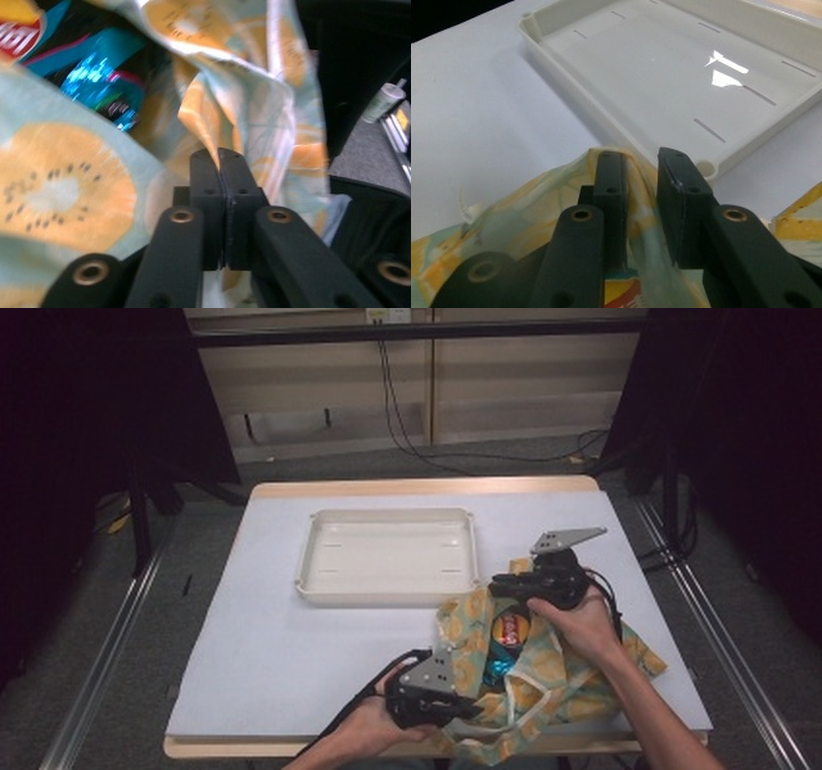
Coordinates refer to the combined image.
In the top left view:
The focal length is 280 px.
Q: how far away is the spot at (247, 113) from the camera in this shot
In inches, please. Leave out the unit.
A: 5.3
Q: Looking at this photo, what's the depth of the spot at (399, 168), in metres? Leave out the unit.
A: 1.112
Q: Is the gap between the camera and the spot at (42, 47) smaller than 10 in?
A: yes
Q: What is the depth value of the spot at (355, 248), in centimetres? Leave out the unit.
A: 25.4
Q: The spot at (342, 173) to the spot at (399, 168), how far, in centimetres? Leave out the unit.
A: 25.4
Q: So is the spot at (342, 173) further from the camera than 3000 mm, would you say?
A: no
